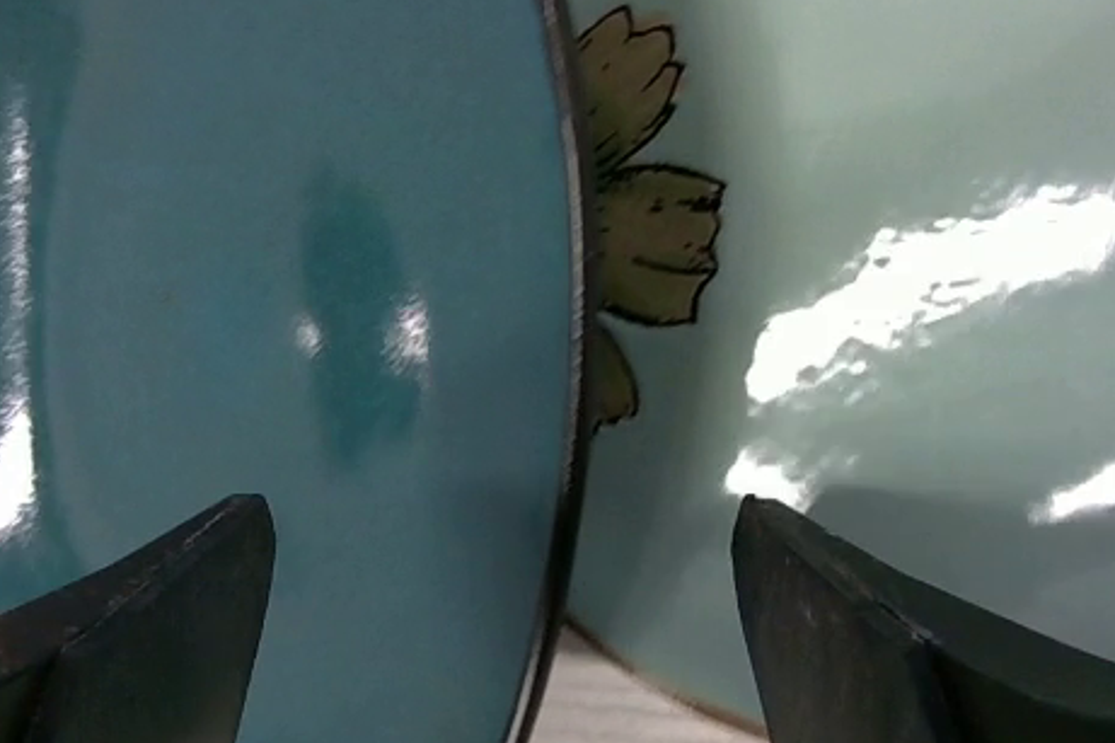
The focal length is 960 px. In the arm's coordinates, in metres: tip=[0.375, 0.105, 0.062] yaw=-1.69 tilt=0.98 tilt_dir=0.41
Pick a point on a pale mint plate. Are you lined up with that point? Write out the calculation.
Pale mint plate: pixel (971, 110)
Spot straight below the gripper: (508, 514)
Offset right in the image ≈ 0.059 m
Offset up in the image ≈ 0.061 m
Image right, in the arm's axes = (cos(yaw), sin(yaw)) = (cos(-1.69), sin(-1.69)) = (-0.119, -0.993)
Image up, in the arm's axes = (-sin(yaw), cos(yaw)) = (0.993, -0.119)
Move = offset right * image right + offset up * image up = 0.059 * (-0.119, -0.993) + 0.061 * (0.993, -0.119) = (0.054, -0.066) m
Goal = tip + move = (0.375, 0.105) + (0.054, -0.066) = (0.429, 0.039) m
Length of the move = sqrt(0.054^2 + (-0.066)^2) = 0.085 m
Lined up (within 0.02 m)? 0.085 >= 0.02, so no
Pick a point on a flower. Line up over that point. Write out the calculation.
Flower: pixel (659, 211)
Spot straight below the gripper: (508, 514)
Offset right in the image ≈ 0.008 m
Offset up in the image ≈ 0.050 m
Image right, in the arm's axes = (cos(yaw), sin(yaw)) = (cos(-1.69), sin(-1.69)) = (-0.119, -0.993)
Image up, in the arm's axes = (-sin(yaw), cos(yaw)) = (0.993, -0.119)
Move = offset right * image right + offset up * image up = 0.008 * (-0.119, -0.993) + 0.050 * (0.993, -0.119) = (0.049, -0.014) m
Goal = tip + move = (0.375, 0.105) + (0.049, -0.014) = (0.424, 0.091) m
Length of the move = sqrt(0.049^2 + (-0.014)^2) = 0.051 m
Lined up before moving (within 0.02 m)? 0.051 >= 0.02, so no
